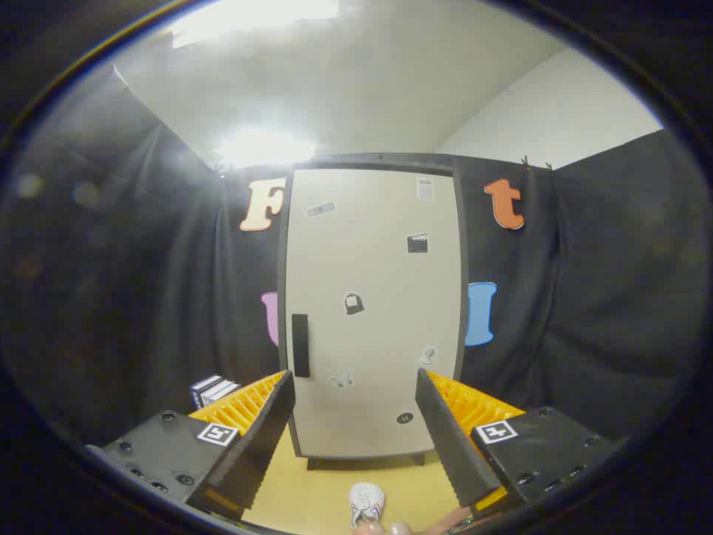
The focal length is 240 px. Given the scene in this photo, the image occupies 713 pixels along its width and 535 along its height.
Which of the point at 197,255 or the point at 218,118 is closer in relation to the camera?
the point at 197,255

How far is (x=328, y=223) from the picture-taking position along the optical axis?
1.524ft

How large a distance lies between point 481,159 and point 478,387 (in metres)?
1.322

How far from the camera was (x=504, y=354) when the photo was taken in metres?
0.920

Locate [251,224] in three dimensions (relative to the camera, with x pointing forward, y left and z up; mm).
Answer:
(1092, 510, 246)

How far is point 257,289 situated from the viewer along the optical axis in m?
1.029

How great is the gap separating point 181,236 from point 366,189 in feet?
2.913

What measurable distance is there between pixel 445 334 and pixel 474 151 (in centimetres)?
235.9

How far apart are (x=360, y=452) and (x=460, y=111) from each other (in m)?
3.148

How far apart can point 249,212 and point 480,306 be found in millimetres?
1194

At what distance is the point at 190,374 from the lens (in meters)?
0.778

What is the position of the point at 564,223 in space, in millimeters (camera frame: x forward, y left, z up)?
(871, -1034, 271)

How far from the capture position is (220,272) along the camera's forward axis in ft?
3.346

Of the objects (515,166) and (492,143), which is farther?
(492,143)

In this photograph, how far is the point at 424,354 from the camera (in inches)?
17.66

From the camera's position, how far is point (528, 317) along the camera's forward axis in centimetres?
90.3

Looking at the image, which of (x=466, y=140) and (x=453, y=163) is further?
(x=466, y=140)

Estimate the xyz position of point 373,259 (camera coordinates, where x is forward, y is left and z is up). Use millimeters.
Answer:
(461, -32, 17)

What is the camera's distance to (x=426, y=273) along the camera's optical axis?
46.2 cm

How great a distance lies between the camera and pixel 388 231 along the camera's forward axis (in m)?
0.466

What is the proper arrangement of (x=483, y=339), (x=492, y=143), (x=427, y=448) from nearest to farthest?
(x=427, y=448) → (x=483, y=339) → (x=492, y=143)

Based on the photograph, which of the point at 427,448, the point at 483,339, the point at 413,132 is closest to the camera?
the point at 427,448

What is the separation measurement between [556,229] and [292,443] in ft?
4.719
